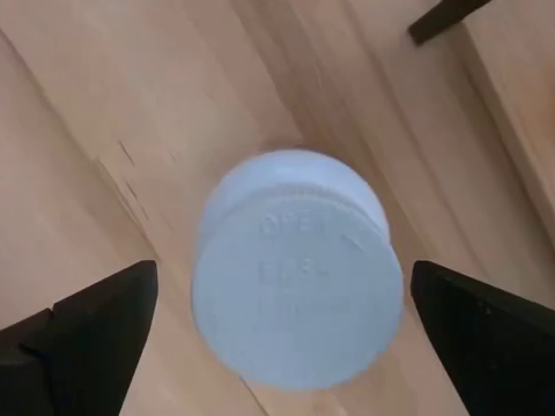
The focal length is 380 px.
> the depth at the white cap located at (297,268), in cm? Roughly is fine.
Roughly 9 centimetres
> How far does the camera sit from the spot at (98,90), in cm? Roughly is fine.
Roughly 20 centimetres
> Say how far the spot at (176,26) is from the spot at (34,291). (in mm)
Roughly 187 millimetres
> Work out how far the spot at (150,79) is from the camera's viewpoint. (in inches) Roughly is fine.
Roughly 8 inches
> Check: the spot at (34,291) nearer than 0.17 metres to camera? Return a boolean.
False
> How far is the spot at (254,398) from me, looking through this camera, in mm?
Roughly 247 millimetres
